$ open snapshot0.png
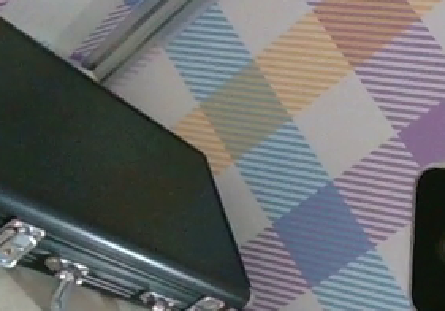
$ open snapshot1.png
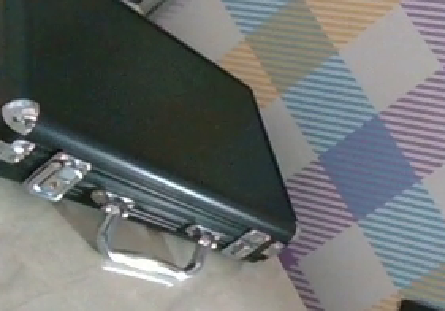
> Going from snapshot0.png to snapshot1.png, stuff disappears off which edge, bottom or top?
top
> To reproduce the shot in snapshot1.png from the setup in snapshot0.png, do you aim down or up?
down
